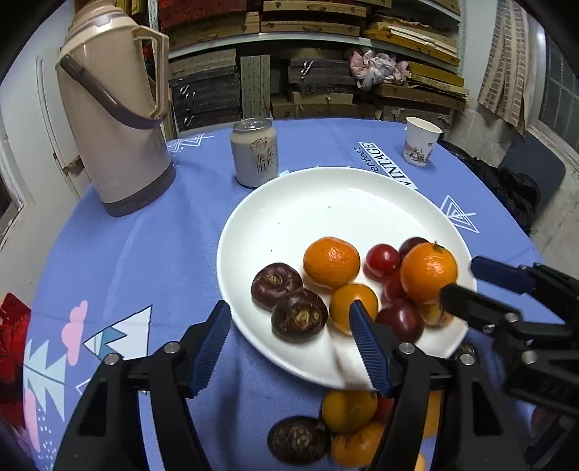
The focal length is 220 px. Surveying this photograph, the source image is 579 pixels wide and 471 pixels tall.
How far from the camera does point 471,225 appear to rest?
25.8cm

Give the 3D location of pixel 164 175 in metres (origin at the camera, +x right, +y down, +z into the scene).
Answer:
(-0.211, -0.119, 0.318)

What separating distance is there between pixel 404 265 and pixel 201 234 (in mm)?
217

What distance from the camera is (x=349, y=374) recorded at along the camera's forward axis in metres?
0.133

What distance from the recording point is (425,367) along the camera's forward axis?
0.198 ft

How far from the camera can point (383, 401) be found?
0.383 ft

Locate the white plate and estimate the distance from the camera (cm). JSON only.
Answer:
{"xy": [326, 203], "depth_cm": 27.1}

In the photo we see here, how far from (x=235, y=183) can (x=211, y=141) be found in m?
0.194

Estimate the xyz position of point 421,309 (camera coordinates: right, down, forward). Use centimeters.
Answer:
(10.7, 5.1, 15.4)

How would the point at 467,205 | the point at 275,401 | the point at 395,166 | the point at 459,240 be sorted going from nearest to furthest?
1. the point at 275,401
2. the point at 459,240
3. the point at 467,205
4. the point at 395,166

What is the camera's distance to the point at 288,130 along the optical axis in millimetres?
451

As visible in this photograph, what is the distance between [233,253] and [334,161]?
0.256 metres

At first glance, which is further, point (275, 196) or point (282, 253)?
point (275, 196)

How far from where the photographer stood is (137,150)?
0.248 m

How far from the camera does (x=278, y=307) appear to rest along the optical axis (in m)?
0.152

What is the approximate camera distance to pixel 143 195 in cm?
29.2

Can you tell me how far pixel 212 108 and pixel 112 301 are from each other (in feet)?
3.971

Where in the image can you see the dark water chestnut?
[299,314]

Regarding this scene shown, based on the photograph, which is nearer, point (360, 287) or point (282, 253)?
point (360, 287)
